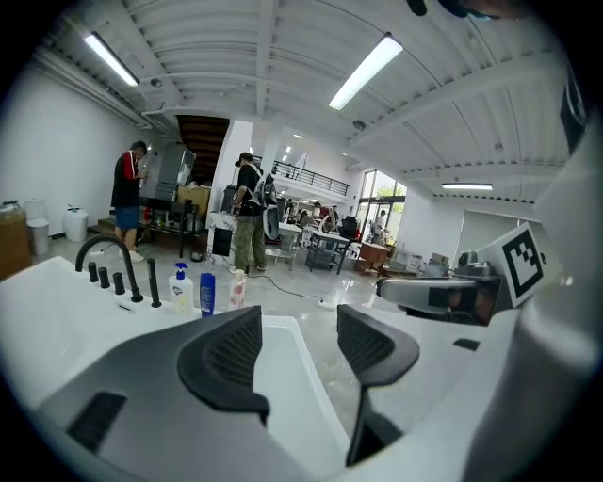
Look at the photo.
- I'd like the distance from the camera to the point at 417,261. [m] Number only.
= 4.094
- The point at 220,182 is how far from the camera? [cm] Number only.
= 248.4
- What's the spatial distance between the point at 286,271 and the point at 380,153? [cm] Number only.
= 341.4
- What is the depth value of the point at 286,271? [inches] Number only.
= 98.9
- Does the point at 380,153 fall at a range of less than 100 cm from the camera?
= no
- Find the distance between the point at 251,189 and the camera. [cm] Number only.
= 161.8
